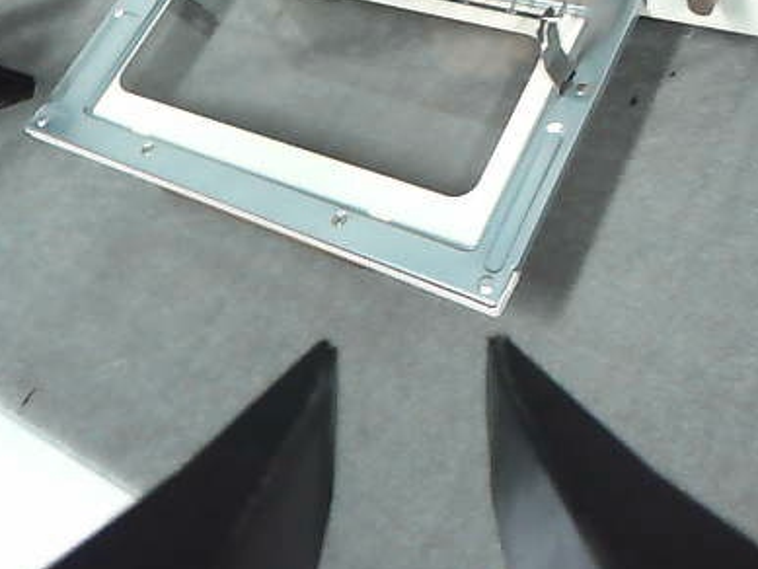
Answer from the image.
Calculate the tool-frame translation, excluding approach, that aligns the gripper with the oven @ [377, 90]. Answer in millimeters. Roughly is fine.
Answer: left 16 mm, then down 64 mm
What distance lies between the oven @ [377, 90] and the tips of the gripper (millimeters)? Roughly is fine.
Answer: 351 mm
